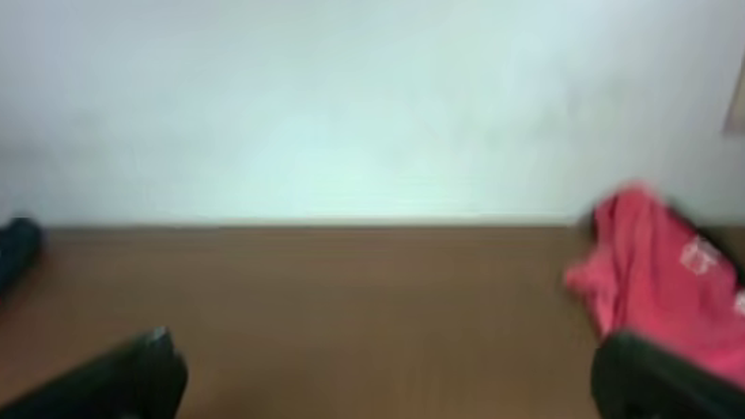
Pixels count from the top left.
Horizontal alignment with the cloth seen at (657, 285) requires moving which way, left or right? right
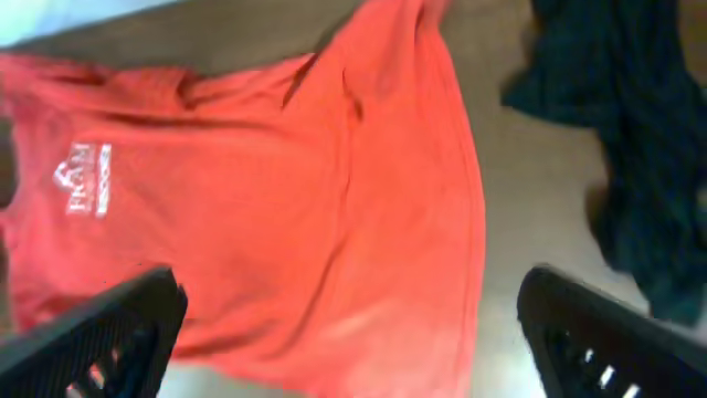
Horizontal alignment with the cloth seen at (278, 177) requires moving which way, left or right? left
